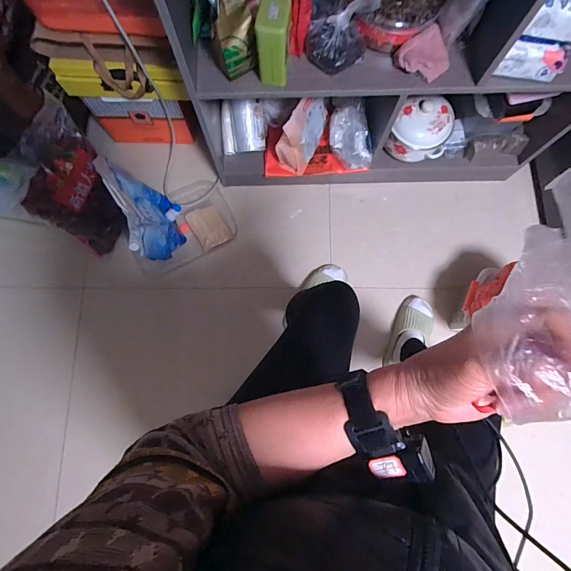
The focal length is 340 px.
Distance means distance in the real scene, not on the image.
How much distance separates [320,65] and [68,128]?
0.673 metres

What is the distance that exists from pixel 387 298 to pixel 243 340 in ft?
1.585

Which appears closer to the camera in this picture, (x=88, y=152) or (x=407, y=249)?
(x=88, y=152)

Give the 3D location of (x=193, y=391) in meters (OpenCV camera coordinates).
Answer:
(-0.288, 0.331, 1.072)

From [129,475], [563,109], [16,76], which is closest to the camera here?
[129,475]

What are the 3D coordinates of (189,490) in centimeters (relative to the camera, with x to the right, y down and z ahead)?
(-6.7, 14.3, 24.0)

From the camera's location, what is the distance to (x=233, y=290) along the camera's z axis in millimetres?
1135

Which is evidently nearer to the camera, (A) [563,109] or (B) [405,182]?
(A) [563,109]

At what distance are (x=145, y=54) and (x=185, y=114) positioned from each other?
210mm

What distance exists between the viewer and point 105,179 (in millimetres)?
820

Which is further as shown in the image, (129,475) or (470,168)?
(470,168)

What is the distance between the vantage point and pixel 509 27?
2.074 feet

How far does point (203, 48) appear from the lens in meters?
0.736

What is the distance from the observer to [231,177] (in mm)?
1082

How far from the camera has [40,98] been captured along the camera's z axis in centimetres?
82.8

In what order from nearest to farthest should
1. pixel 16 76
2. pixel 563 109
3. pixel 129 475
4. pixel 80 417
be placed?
pixel 129 475 → pixel 16 76 → pixel 563 109 → pixel 80 417

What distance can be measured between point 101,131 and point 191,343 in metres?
0.767

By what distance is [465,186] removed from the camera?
116.8cm

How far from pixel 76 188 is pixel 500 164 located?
124.1 centimetres

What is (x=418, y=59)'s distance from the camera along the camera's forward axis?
71.0 cm

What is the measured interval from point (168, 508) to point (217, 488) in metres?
0.044

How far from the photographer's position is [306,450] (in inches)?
11.00

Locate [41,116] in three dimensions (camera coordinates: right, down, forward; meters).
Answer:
(-0.592, -0.410, 0.830)
